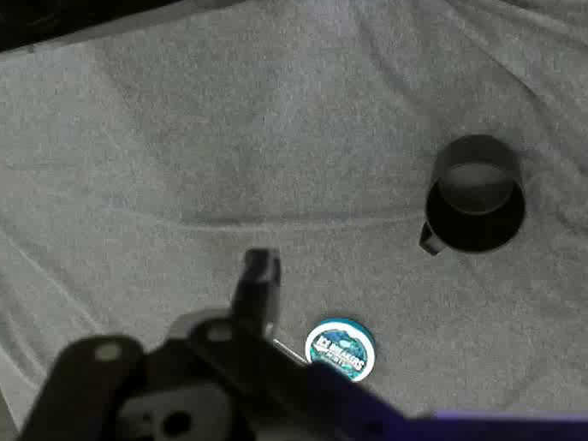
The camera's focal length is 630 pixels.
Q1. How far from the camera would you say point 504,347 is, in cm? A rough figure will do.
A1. Looks like 66 cm.

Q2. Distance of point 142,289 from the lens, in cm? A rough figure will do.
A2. The camera is 77 cm from point 142,289.

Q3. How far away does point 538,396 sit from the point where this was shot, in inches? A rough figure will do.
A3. About 26 in.

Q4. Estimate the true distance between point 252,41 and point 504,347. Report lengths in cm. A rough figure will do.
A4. I'd say 41 cm.

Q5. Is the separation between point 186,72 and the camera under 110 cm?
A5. yes

